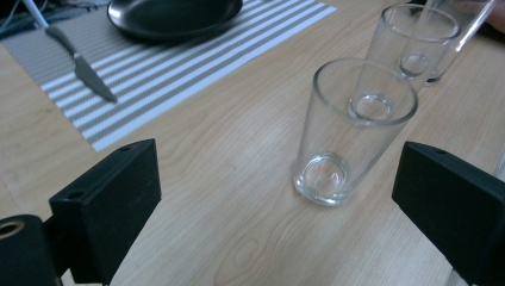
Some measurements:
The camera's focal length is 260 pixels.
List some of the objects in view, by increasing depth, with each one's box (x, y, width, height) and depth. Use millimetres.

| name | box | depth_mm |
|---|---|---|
| clear drinking glass | [292, 58, 126, 148] | 201 |
| clear drinking glass | [367, 4, 93, 88] | 202 |
| striped placemat | [2, 0, 334, 151] | 332 |
| knife | [45, 26, 73, 76] | 341 |
| black plate | [107, 0, 136, 41] | 416 |

